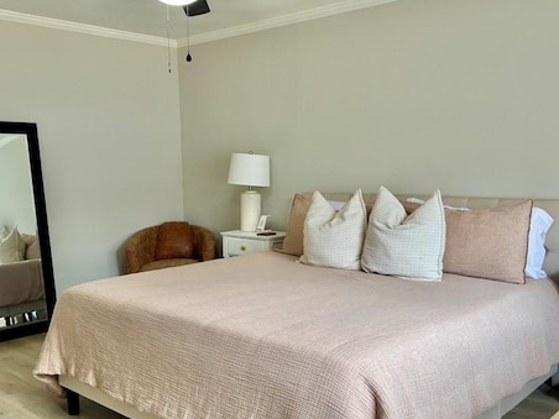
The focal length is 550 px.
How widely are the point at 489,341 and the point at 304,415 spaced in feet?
3.06

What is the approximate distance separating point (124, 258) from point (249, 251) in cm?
143

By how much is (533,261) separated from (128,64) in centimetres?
376

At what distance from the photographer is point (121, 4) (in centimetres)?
409

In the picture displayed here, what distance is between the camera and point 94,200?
4.88 meters

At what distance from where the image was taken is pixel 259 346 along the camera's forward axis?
1.98m

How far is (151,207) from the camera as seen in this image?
5.30 metres

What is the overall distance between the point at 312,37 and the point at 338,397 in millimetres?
3257

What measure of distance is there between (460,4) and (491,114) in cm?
73

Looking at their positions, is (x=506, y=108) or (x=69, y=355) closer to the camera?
(x=69, y=355)

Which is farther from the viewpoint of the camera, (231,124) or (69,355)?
(231,124)

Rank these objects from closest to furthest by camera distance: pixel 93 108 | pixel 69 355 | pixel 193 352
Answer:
pixel 193 352
pixel 69 355
pixel 93 108

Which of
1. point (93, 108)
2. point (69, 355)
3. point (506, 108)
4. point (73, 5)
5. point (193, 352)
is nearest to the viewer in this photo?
point (193, 352)

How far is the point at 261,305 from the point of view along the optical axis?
2430 millimetres

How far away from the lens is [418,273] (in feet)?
9.63

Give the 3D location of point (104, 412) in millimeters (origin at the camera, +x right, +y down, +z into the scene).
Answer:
(-957, 1109, 2977)

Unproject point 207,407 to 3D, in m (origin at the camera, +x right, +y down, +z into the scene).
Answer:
(-0.27, 0.75, 2.07)

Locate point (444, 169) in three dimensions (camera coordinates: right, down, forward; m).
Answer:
(1.09, -0.26, 3.68)

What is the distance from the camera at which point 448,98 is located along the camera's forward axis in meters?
3.65

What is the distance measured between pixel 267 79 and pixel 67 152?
1.79 metres

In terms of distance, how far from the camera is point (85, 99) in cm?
479

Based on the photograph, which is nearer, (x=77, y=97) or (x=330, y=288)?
(x=330, y=288)

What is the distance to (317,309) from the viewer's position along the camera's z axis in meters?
2.37
